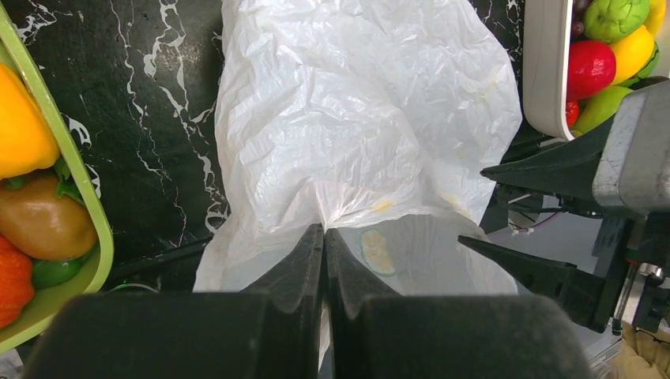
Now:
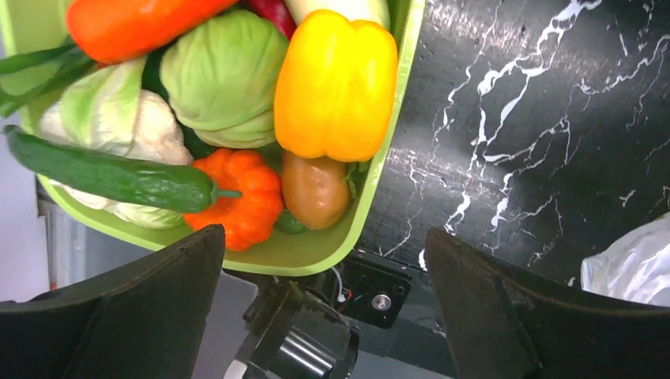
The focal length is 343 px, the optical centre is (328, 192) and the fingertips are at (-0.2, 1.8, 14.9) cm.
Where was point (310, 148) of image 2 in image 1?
out of view
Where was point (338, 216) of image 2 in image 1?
[91, 231]
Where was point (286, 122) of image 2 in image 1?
out of view
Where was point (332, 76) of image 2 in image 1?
out of view
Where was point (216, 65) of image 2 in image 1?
out of view
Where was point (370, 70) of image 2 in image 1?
out of view
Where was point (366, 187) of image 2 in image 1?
[82, 188]
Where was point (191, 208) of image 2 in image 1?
out of view
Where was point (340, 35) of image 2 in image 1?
out of view
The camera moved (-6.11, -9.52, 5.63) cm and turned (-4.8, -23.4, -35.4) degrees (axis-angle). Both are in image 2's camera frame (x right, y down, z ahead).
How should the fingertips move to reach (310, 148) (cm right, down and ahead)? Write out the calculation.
In image 1: out of view, so can't triangulate
Depth by eye ≈ 20.0 cm
Right of the camera = (x − centre x) × depth / focal length = (310 − 328) × 20.0 / 343 = -1.0 cm
Down from the camera = (y − centre y) × depth / focal length = (148 − 192) × 20.0 / 343 = -2.6 cm
From the fingertips = (right, down, depth) − fingertips = (-1.0, -2.6, 20.0) − (-0.2, 1.8, 14.9) = (-0.8, -4.4, 5.1) cm
Between the fingers? no
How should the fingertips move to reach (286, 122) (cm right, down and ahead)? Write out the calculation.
In image 1: out of view, so can't triangulate
Depth by eye ≈ 19.6 cm
Right of the camera = (x − centre x) × depth / focal length = (286 − 328) × 19.6 / 343 = -2.4 cm
Down from the camera = (y − centre y) × depth / focal length = (122 − 192) × 19.6 / 343 = -4.0 cm
From the fingertips = (right, down, depth) − fingertips = (-2.4, -4.0, 19.6) − (-0.2, 1.8, 14.9) = (-2.2, -5.8, 4.7) cm
Between the fingers? no
